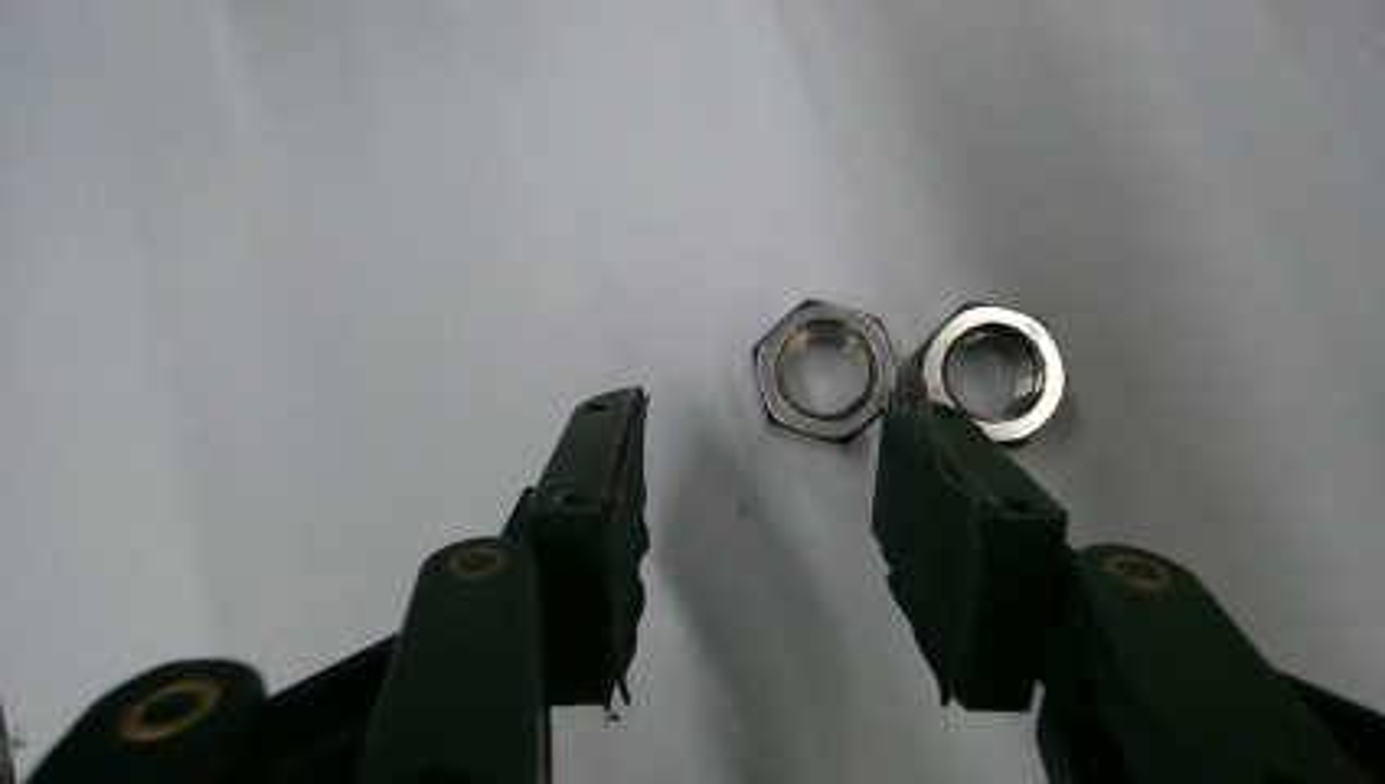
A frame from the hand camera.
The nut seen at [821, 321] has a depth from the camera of 114 mm.
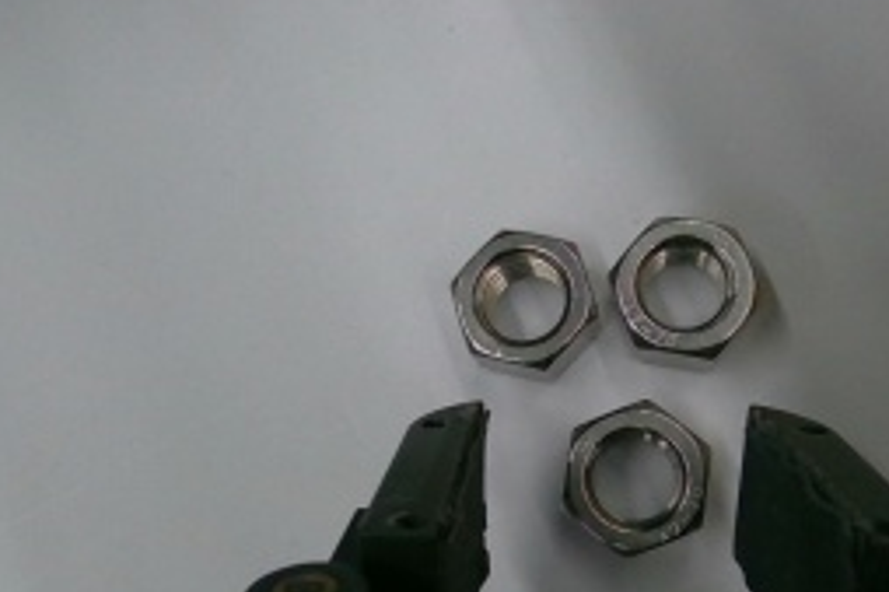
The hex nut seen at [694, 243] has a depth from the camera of 121 mm.
